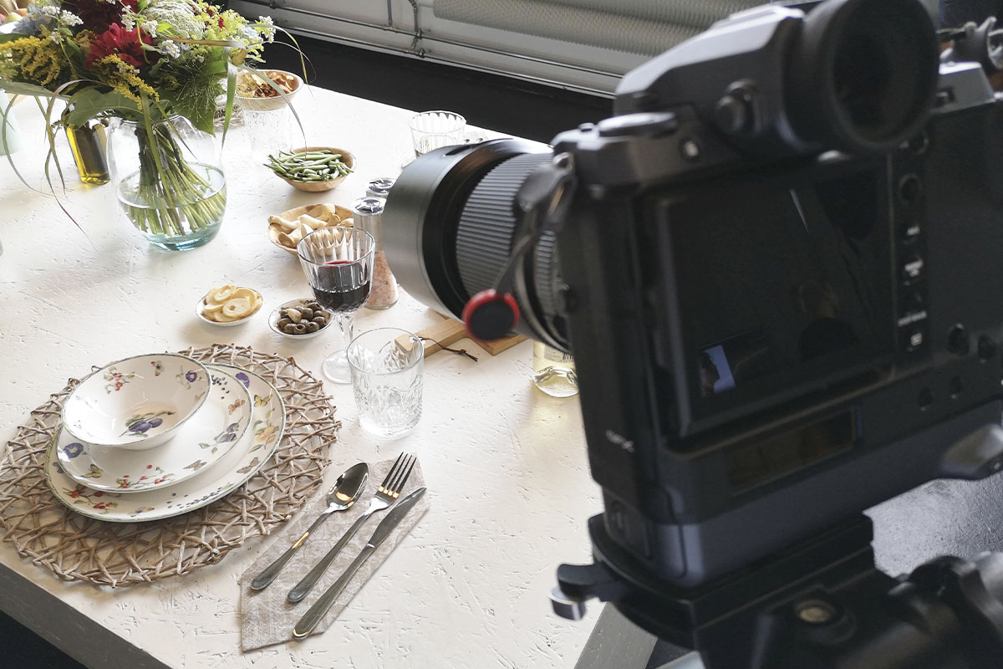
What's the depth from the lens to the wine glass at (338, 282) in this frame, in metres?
That's 1.421 metres.
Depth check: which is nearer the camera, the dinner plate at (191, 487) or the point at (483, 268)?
The point at (483, 268) sits closer.
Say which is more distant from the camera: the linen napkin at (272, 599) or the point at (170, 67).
The point at (170, 67) is further.
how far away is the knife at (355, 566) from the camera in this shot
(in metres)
Maybe 1.200 metres.
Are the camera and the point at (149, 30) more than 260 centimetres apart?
nope
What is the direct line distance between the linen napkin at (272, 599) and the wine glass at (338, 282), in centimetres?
Best guess: 39.1 centimetres.
